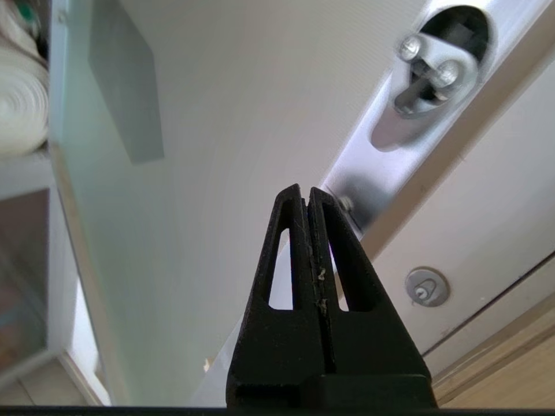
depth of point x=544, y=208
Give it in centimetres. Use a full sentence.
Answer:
The estimated depth of point x=544, y=208 from the camera is 31.3 cm.
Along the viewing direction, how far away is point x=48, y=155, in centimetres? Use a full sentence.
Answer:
In this image, the depth of point x=48, y=155 is roughly 70.1 cm.
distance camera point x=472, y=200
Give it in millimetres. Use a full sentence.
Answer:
Measured from the camera, point x=472, y=200 is 342 mm away.
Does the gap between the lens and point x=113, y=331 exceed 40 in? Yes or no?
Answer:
No
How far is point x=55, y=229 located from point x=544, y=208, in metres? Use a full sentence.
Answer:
Measured in 3D, the distance from point x=55, y=229 to point x=544, y=208 is 0.890 m.
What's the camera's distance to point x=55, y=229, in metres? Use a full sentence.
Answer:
The distance between the lens and point x=55, y=229 is 0.832 m.
